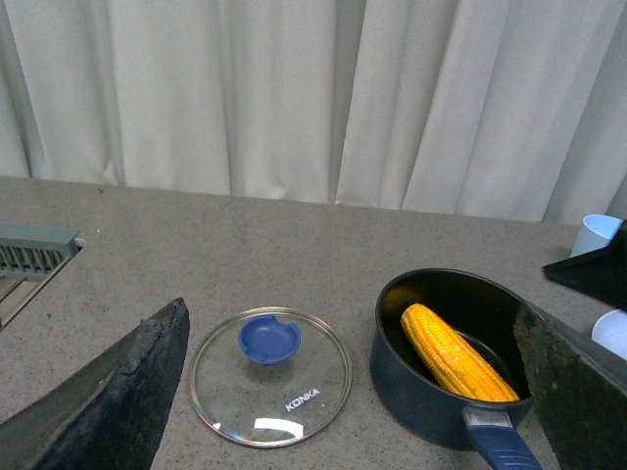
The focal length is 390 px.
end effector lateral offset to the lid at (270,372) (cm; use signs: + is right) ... -5
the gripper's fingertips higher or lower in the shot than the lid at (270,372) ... higher
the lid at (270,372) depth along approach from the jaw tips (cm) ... 21
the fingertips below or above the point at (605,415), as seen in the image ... above
